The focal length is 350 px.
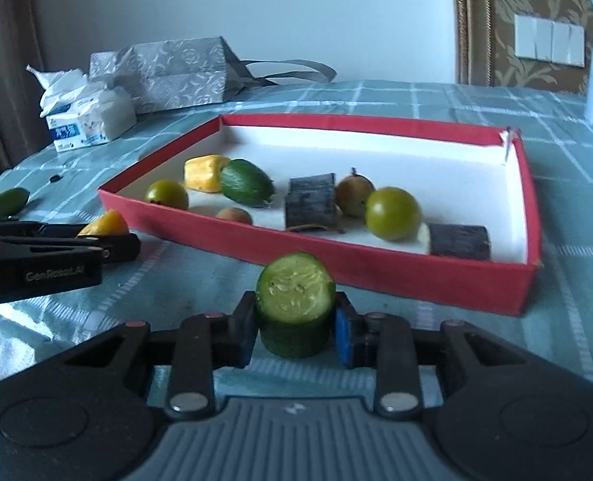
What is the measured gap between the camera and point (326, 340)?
13.4cm

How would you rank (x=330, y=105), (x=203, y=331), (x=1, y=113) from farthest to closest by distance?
(x=1, y=113)
(x=330, y=105)
(x=203, y=331)

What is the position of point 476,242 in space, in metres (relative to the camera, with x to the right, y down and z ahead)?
(0.089, 0.002, 0.161)

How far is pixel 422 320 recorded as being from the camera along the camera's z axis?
16.9 cm

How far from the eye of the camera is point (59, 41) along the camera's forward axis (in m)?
0.847

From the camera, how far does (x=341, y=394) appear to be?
142 millimetres

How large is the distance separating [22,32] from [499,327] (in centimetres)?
137.8

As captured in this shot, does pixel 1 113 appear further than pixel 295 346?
Yes

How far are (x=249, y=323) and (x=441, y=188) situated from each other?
0.212 metres

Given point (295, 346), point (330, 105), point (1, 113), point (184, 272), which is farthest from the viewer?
point (1, 113)

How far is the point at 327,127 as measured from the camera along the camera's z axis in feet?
1.137

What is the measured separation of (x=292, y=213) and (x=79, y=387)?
0.589ft

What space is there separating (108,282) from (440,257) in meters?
0.204

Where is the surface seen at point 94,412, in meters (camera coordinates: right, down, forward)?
(-0.035, 0.031, 0.050)

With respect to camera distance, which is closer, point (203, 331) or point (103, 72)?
point (203, 331)

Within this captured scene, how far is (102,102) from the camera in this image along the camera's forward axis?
46.2 cm

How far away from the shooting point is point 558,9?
18.37 inches

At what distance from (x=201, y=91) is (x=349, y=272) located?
1.586 ft

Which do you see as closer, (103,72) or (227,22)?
(103,72)

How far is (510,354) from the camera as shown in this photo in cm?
6.9

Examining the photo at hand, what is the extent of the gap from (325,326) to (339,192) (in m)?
0.134

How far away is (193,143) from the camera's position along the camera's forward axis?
0.362m

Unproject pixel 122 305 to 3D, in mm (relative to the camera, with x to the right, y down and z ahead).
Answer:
(-106, 41, 200)
